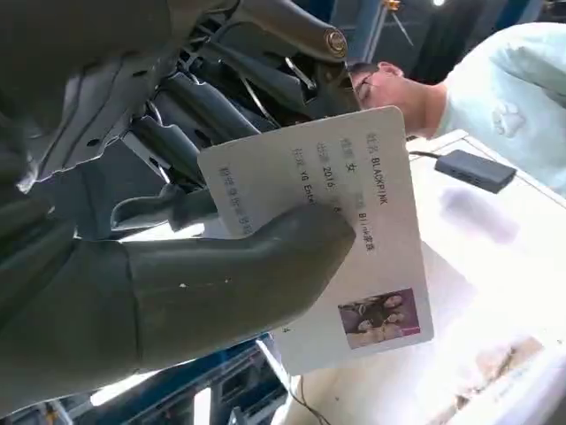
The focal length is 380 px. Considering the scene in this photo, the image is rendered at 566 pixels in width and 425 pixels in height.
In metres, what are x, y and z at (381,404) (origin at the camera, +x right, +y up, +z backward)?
(0.232, -0.451, -0.863)

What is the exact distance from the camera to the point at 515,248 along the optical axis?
349mm

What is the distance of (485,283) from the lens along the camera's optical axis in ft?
1.041

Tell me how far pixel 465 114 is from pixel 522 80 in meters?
0.117

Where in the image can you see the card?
(384, 239)

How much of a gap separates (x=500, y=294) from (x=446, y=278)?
11.78 inches

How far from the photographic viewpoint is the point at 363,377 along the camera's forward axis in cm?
90.4

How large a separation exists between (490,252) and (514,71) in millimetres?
483

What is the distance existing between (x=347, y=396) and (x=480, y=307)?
0.576 meters

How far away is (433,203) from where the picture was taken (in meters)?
0.384

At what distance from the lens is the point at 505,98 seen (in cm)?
66.6

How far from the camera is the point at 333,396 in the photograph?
1.062 metres

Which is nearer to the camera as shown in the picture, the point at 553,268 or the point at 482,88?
the point at 553,268

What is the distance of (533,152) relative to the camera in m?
0.635

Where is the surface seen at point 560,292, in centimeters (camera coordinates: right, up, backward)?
(25.0, -7.2, -31.4)

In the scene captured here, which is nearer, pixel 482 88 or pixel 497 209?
pixel 497 209

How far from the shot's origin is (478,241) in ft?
1.154
